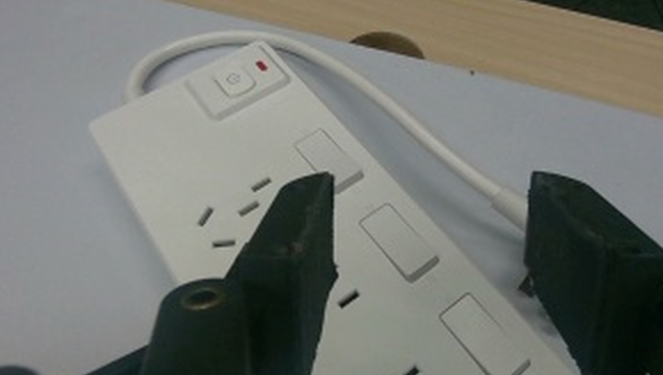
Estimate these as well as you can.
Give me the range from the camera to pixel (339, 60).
10.2 inches.
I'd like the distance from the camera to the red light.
8.8 inches.
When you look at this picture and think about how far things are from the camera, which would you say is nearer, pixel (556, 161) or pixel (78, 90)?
Pixel (556, 161).
